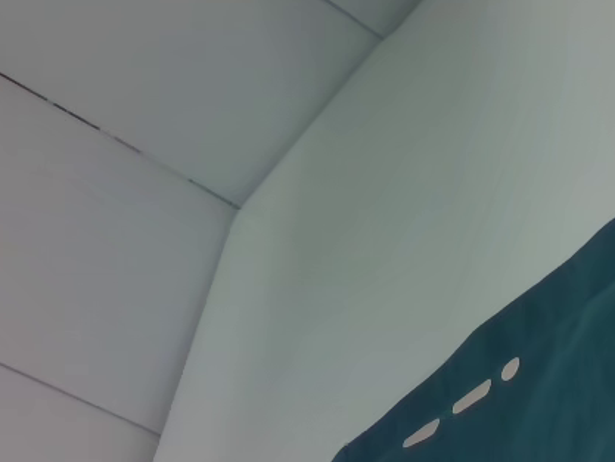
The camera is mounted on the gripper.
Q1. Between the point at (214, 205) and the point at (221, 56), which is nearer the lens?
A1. point at (221, 56)

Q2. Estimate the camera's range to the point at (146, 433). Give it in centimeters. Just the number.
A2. 109.7

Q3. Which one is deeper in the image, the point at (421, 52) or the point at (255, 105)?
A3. point at (255, 105)

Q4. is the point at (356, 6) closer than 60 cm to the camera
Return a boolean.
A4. false

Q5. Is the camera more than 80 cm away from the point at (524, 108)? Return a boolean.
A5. false

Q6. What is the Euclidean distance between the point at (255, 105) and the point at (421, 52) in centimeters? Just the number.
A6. 32.0

